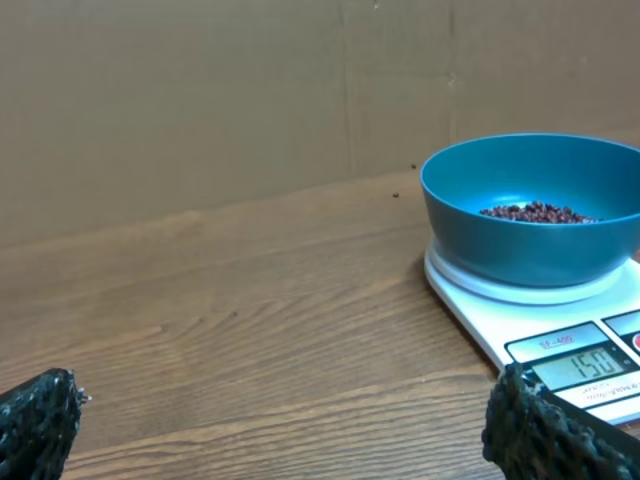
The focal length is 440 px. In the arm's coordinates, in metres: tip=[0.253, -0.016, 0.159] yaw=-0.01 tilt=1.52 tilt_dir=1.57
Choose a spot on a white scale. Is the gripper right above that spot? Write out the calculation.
White scale: at (610, 338)
Where the gripper would land: below the picture
Gap right in the picture ≈ 0.194 m
Gap up in the picture ≈ 0.150 m
Picture right, in the arm's axes = (cos(yaw), sin(yaw)) = (cos(-0.01), sin(-0.01)) = (1.000, -0.010)
Picture up, in the arm's axes = (-sin(yaw), cos(yaw)) = (0.010, 1.000)
Move = gap right × picture right + gap up × picture up = 0.194 × (1.000, -0.010) + 0.150 × (0.010, 1.000) = (0.196, 0.148) m
Goal = tip + move = (0.253, -0.016) + (0.196, 0.148) = (0.449, 0.132) m
Length of the move = √(0.196² + 0.148²) = 0.246 m
Lined up (within 0.02 m)? 0.246 ≥ 0.02, so no
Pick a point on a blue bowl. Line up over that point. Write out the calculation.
Blue bowl: at (588, 174)
Where the gripper would land: below the picture
Gap right in the picture ≈ 0.244 m
Gap up in the picture ≈ 0.280 m
Picture right, in the arm's axes = (cos(yaw), sin(yaw)) = (cos(-0.01), sin(-0.01)) = (1.000, -0.010)
Picture up, in the arm's axes = (-sin(yaw), cos(yaw)) = (0.010, 1.000)
Move = gap right × picture right + gap up × picture up = 0.244 × (1.000, -0.010) + 0.280 × (0.010, 1.000) = (0.247, 0.278) m
Goal = tip + move = (0.253, -0.016) + (0.247, 0.278) = (0.500, 0.262) m
Length of the move = √(0.247² + 0.278²) = 0.372 m
Lined up already (within 0.02 m)? 0.372 ≥ 0.02, so no
